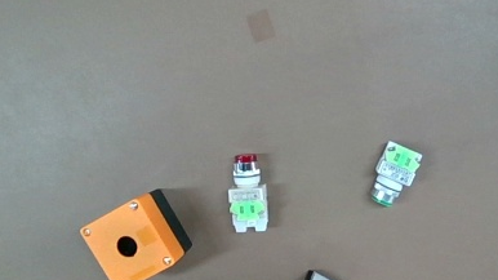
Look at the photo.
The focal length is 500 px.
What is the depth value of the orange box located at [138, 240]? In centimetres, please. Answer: 50.1
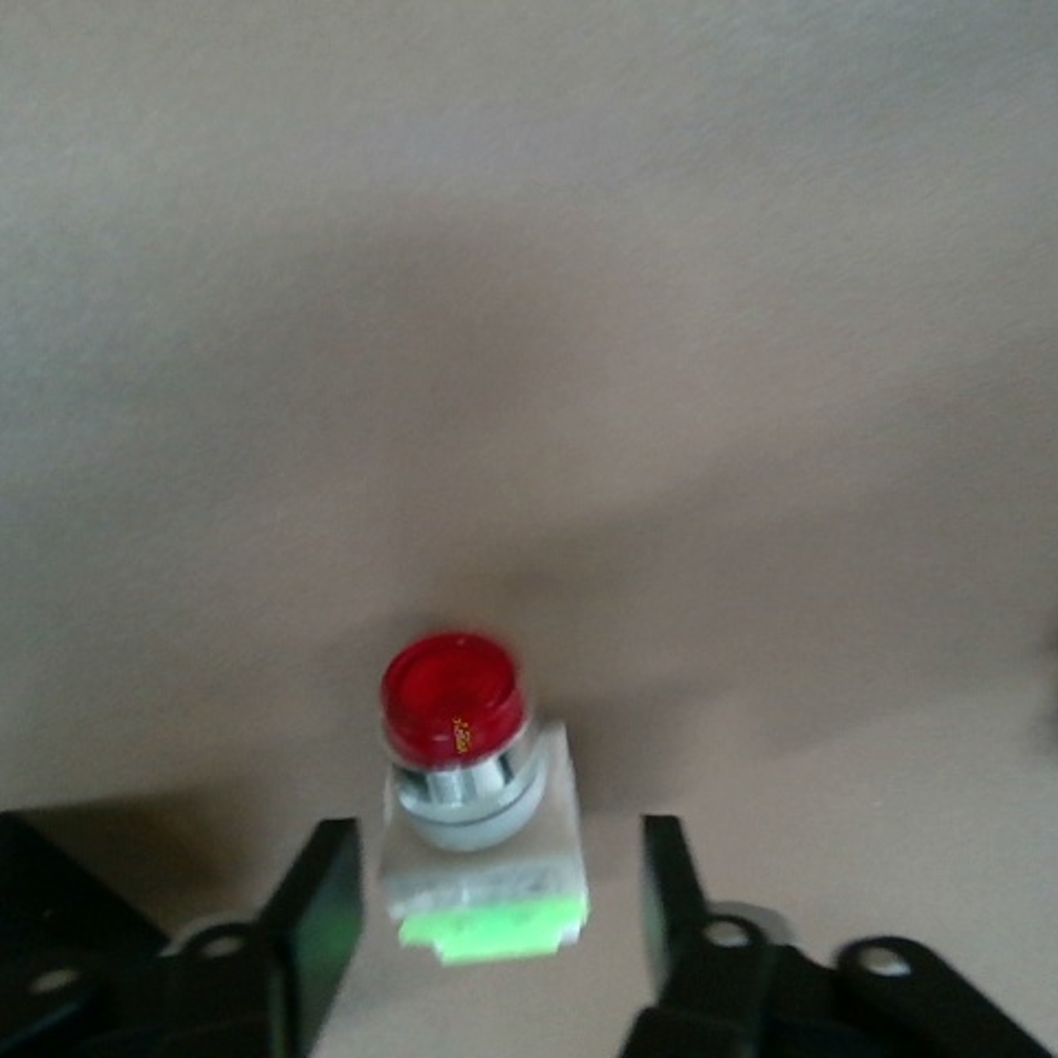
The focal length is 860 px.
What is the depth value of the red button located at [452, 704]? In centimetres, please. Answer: 15.0
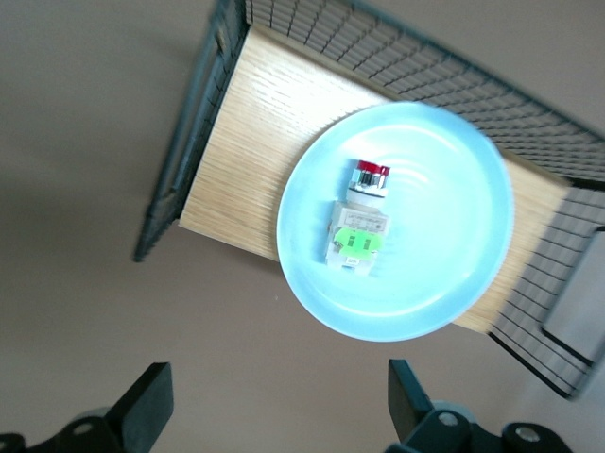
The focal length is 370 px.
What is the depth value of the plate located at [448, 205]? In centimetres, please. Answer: 29.6
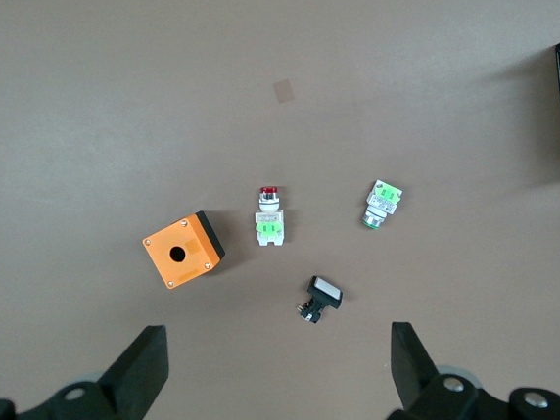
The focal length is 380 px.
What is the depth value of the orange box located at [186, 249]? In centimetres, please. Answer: 50.2
